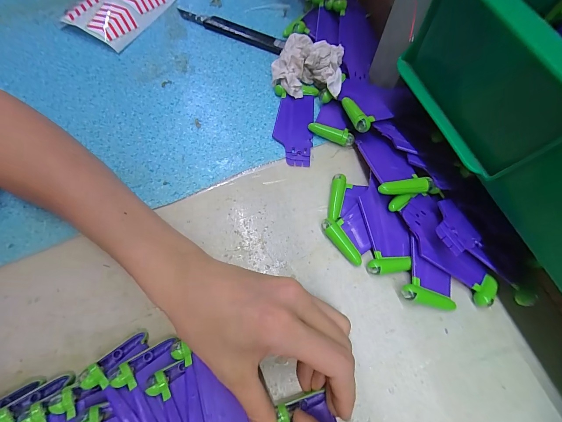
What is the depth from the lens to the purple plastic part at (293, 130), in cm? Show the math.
Edges: (293, 98), (290, 165)
Real span across the view: about 6.6 cm
Span in pixels = sqrt((293 - 290)^2 + (165 - 98)^2) = 67 px
Focal length: about 280 px
Depth = focal length * real span / span in pixels = 280 * 6.6 / 67 = 27.6 cm
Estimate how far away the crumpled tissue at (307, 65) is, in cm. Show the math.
Edges: (271, 65), (340, 65)
Real span across the view: about 7.0 cm
Span in pixels = 340 - 271 = 69 px
Depth = focal length * real span / span in pixels = 280 * 7.0 / 69 = 28.4 cm
